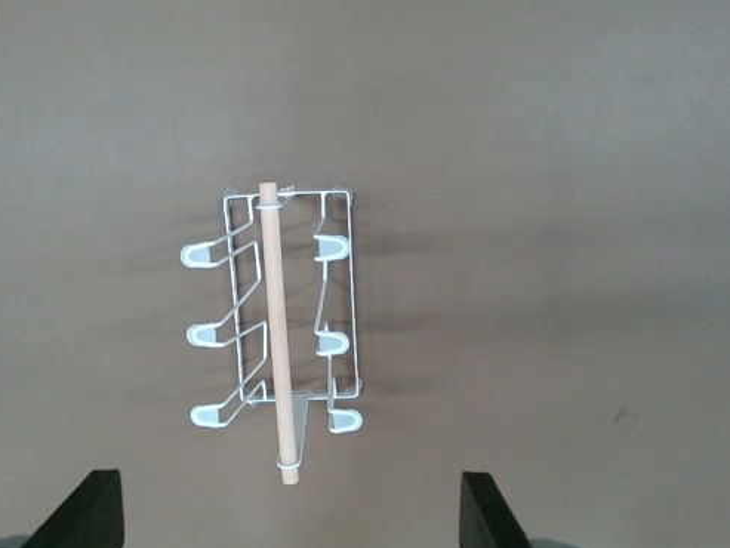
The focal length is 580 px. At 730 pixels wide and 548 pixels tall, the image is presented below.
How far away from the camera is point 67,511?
0.121 meters

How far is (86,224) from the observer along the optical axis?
602 mm

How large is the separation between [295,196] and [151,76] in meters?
0.191

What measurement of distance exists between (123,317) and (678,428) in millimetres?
644

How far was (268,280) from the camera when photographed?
0.440 m

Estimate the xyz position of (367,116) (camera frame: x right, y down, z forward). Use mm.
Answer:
(2, -162, 596)

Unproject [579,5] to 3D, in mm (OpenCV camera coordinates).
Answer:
(212, -266, 587)

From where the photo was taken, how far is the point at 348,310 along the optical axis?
2.069 feet

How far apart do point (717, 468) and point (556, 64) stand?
0.498 m

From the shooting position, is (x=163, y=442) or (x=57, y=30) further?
(x=163, y=442)

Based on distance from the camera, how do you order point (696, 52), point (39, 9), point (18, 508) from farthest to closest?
point (18, 508)
point (696, 52)
point (39, 9)

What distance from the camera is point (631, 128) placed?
2.006 ft

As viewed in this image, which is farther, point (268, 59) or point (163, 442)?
point (163, 442)

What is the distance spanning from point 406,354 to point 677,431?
1.074ft

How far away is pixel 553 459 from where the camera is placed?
2.215 feet

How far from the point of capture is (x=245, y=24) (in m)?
0.575

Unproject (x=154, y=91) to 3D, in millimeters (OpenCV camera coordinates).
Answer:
(-217, -189, 581)

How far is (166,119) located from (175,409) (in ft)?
1.057

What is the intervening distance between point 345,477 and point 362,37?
485 millimetres

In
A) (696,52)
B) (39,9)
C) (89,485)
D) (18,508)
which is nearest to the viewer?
(89,485)

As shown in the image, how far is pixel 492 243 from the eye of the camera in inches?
24.66

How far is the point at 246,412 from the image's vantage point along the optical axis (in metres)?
0.649

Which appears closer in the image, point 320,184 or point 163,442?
point 320,184
